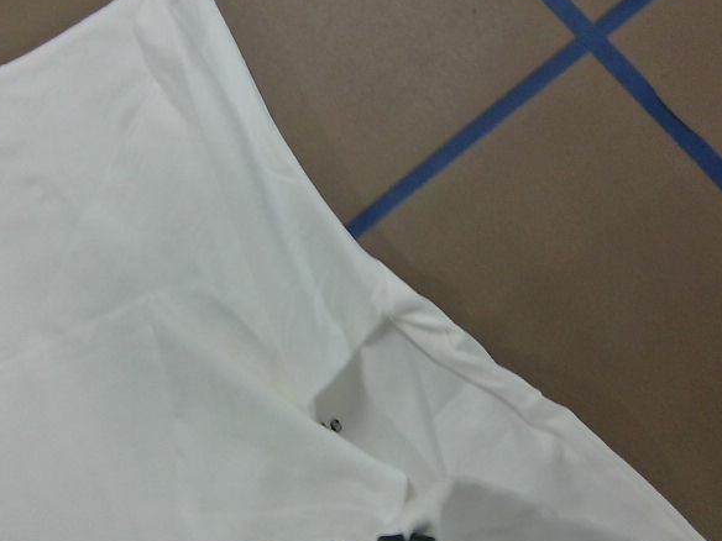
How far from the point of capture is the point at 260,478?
11.79 inches

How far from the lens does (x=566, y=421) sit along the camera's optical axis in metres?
0.268

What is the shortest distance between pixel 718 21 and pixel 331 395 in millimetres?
265

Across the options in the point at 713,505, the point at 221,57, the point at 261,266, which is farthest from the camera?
the point at 221,57

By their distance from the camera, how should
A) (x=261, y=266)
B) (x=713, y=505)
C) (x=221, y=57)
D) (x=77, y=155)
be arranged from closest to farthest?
(x=713, y=505) < (x=261, y=266) < (x=221, y=57) < (x=77, y=155)

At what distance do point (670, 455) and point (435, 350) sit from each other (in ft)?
0.377

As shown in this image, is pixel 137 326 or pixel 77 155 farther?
pixel 77 155

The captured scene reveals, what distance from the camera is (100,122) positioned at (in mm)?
356

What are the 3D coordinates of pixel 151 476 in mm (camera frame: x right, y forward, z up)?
(-118, 322, -115)

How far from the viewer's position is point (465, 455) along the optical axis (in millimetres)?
279

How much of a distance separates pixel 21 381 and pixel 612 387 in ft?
1.105

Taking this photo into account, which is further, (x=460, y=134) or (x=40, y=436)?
(x=40, y=436)

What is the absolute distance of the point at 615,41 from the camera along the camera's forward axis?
285 millimetres

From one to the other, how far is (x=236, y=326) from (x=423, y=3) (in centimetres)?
20.6

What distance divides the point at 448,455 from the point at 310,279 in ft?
0.369

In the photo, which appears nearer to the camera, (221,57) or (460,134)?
(460,134)

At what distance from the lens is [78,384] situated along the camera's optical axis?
34.0 cm

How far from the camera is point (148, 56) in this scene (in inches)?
13.84

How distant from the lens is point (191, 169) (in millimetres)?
336

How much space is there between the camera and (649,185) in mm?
274

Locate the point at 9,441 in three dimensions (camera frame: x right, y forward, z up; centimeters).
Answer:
(-21.5, 34.8, -10.5)

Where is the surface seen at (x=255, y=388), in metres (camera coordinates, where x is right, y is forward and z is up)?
(-0.056, 0.305, -0.063)

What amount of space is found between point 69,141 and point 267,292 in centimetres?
17.1
